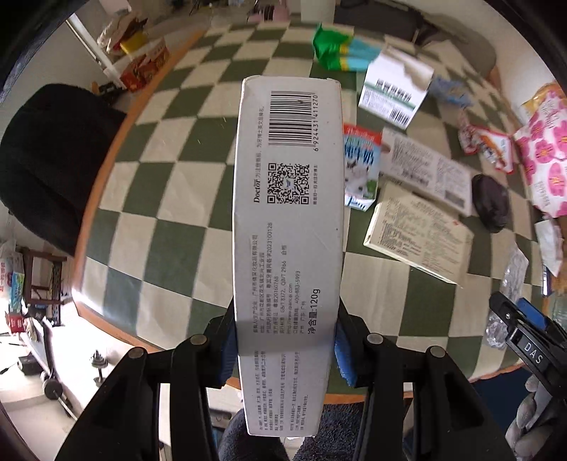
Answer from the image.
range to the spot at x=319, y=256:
9.0 cm
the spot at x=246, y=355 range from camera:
9.4 cm
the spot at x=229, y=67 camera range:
30.6 cm
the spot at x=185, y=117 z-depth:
28.5 cm
